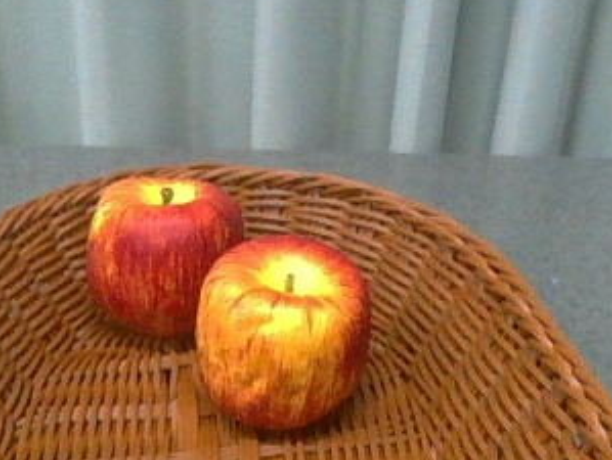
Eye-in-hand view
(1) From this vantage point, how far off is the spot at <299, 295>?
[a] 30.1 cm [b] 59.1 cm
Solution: a
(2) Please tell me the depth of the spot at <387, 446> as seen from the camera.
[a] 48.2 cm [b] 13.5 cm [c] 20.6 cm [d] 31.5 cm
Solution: d
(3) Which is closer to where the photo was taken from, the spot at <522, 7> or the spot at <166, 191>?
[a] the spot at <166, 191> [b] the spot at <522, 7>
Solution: a
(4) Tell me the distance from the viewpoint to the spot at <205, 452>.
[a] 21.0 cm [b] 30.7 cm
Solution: b
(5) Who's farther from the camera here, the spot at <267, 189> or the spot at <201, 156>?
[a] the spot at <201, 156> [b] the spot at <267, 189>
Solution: a
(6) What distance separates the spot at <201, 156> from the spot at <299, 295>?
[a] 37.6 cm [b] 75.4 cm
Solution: a
